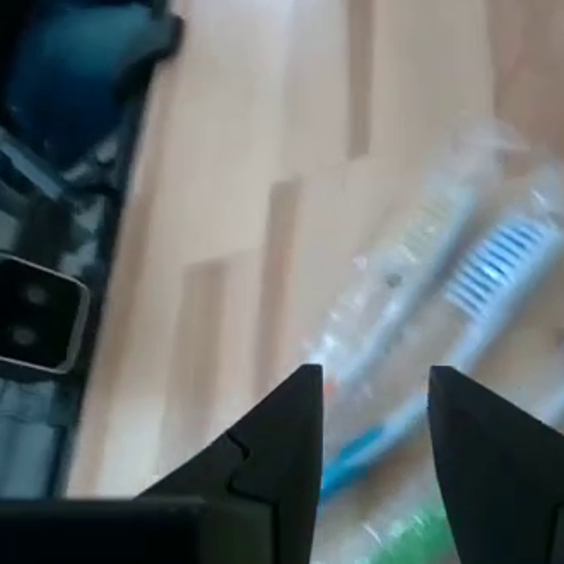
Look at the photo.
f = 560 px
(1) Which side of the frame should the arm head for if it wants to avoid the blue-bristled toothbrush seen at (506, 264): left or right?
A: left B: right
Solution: A
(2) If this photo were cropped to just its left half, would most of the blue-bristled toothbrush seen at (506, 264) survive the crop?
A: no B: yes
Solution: A
